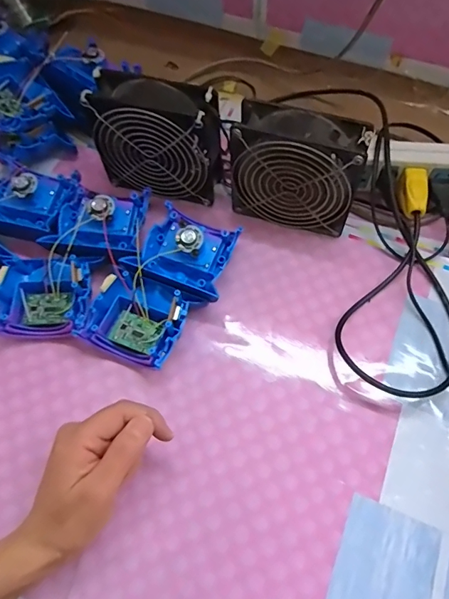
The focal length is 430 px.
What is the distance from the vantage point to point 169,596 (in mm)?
319

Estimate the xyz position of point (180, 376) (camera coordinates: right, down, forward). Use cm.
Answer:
(-3.9, 6.8, 39.0)

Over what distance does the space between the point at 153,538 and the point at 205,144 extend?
334mm

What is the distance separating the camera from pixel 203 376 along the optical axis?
388 mm

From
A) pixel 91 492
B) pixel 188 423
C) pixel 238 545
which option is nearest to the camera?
pixel 91 492

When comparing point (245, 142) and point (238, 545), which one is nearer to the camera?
point (238, 545)

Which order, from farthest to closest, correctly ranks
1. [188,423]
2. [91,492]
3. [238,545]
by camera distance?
[188,423] > [238,545] > [91,492]

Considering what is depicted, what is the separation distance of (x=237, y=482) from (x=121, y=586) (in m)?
0.107

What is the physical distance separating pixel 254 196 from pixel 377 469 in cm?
27.0

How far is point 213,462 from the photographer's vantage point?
0.352 meters

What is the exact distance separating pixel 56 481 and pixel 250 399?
6.26 inches

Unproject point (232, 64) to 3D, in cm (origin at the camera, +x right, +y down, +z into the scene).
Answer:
(1.1, -30.7, 54.9)

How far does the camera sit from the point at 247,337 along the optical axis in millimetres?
401

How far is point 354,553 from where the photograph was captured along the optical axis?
1.061 ft

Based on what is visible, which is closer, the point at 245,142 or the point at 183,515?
the point at 183,515

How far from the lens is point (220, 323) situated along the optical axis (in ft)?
1.341

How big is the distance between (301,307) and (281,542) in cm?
19.5

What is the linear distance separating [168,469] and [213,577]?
8.2 cm

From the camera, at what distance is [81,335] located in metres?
0.375

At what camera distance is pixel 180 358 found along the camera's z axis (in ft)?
1.304

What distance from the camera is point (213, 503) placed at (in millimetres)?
338

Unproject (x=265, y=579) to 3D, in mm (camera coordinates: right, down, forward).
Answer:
(31, 202, 319)

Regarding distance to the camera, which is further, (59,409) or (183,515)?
(59,409)
